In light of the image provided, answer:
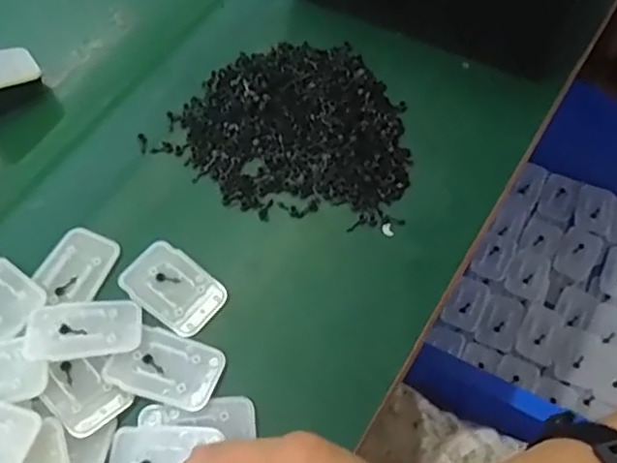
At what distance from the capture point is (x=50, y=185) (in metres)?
0.470

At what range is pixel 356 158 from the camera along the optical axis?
0.462 m

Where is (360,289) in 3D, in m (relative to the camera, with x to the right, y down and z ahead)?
(0.036, 0.039, 0.425)

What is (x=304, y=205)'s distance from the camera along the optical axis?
0.453 meters

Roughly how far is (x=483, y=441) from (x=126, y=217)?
0.324 m

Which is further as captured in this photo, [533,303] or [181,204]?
[533,303]

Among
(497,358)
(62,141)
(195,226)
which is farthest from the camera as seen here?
(497,358)

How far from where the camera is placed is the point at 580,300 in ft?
2.412

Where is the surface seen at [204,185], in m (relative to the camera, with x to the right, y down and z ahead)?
(-0.077, -0.034, 0.461)

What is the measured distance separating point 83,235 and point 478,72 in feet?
1.102

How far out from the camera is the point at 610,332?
71.2cm

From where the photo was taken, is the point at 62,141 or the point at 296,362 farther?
the point at 62,141

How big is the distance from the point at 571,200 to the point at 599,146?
7.3 centimetres

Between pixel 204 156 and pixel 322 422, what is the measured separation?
214 millimetres

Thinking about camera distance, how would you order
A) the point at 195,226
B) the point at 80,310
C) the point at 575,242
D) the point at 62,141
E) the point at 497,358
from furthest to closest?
the point at 575,242, the point at 497,358, the point at 62,141, the point at 195,226, the point at 80,310

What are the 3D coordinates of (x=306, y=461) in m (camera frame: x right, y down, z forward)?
(-0.001, 0.088, 0.237)

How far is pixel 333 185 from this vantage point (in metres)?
0.457

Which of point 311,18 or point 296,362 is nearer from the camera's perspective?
point 296,362

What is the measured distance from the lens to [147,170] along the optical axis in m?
0.469

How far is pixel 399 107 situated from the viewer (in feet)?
1.615

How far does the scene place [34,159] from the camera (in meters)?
0.492

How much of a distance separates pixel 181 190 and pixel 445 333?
1.259ft

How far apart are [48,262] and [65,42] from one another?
0.481 m
